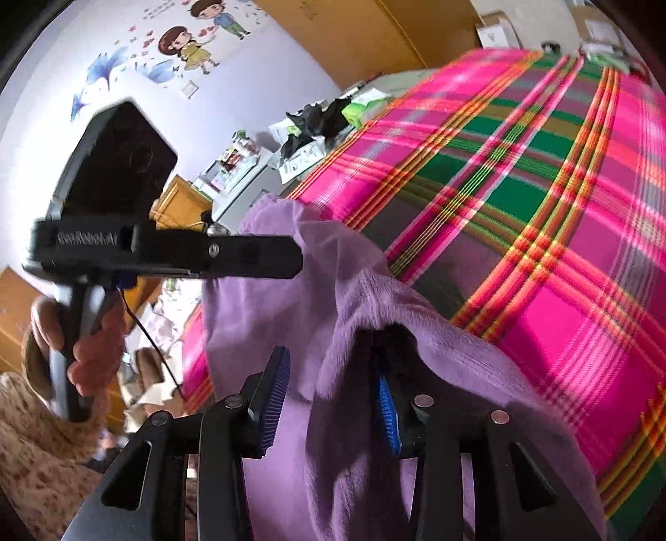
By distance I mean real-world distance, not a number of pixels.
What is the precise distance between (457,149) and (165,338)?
4.459 feet

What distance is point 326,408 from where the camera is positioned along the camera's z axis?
10.7cm

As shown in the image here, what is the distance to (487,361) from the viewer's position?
9.1 centimetres

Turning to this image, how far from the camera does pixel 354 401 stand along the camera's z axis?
11.0 cm

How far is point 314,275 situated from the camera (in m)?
0.188

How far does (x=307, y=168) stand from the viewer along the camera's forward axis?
65.7 centimetres

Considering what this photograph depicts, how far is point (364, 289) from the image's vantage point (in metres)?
0.120

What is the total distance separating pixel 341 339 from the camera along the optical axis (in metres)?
0.112

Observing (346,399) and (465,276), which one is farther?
(465,276)

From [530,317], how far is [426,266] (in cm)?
7.6

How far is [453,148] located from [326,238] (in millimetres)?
148

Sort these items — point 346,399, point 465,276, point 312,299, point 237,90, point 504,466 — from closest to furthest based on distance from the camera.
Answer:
point 504,466 < point 346,399 < point 465,276 < point 312,299 < point 237,90

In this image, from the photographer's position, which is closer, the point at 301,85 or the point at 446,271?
the point at 446,271

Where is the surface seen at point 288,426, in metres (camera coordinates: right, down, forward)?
(-0.028, 0.092, 0.149)

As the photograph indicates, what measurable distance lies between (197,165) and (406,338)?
1.604 meters

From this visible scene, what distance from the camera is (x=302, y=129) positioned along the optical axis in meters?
0.670

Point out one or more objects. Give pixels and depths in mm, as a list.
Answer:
- garment (291, 300): 198 mm
- blanket (541, 187): 123 mm

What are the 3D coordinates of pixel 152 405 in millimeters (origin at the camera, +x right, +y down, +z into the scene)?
(-676, 454, 721)
